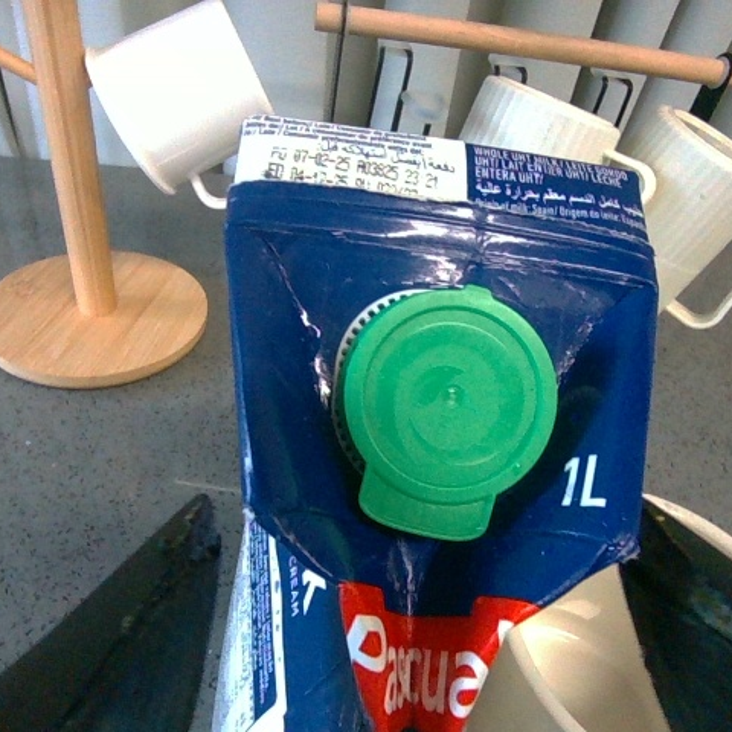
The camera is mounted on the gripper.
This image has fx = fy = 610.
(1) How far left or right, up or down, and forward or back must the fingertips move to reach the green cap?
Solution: Right: 3 millimetres, up: 31 millimetres and back: 10 millimetres.
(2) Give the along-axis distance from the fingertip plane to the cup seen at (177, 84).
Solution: 217 millimetres.
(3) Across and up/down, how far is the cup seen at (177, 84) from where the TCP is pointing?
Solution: Left: 86 millimetres and up: 47 millimetres.
